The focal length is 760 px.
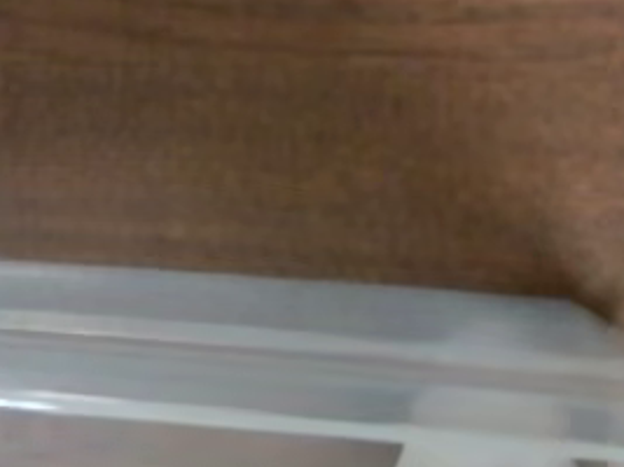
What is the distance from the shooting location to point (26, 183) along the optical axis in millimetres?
181

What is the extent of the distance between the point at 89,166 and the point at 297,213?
0.153 feet

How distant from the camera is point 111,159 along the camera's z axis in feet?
0.58

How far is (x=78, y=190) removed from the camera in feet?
0.58

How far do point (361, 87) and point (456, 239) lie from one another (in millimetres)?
37

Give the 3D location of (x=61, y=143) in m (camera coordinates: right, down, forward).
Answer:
(-0.053, -0.019, 0.178)

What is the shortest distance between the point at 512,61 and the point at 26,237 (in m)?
0.11

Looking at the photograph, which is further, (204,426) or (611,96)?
(204,426)

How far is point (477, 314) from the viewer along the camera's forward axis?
0.526 feet

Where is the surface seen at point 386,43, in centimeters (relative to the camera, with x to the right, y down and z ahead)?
(1.6, -3.9, 15.9)

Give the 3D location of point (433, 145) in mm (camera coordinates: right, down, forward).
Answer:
(26, -18, 159)

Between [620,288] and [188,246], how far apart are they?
94 millimetres

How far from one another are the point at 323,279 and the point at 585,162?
0.06 metres

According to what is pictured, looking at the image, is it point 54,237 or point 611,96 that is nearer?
point 611,96

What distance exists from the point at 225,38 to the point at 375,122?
3.6cm

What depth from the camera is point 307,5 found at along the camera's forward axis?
0.532ft

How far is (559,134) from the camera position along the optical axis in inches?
5.99

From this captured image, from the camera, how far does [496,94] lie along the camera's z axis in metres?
0.15

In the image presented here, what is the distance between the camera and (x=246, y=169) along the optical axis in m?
0.17

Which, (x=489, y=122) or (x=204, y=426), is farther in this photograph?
(x=204, y=426)

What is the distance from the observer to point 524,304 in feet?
0.52
